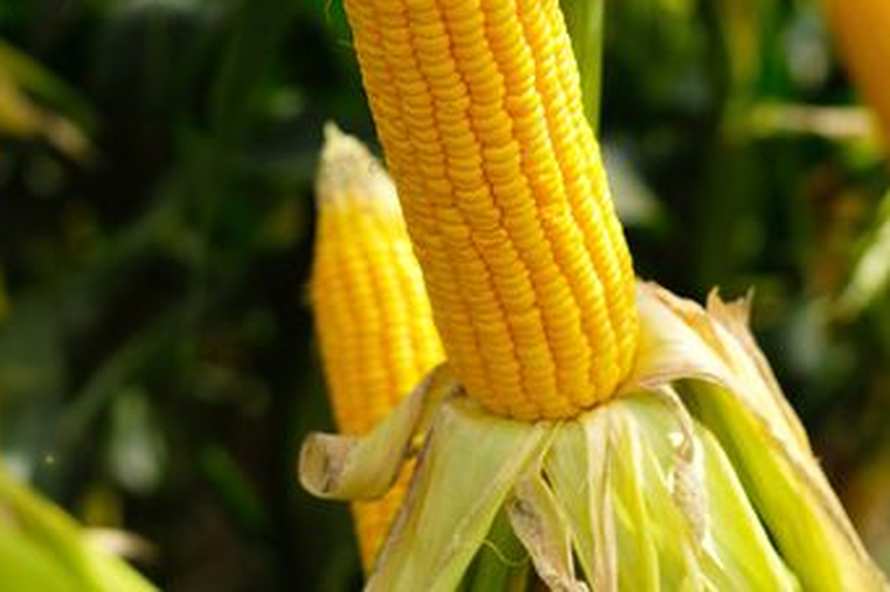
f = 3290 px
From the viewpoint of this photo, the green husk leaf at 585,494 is 0.995 m away.
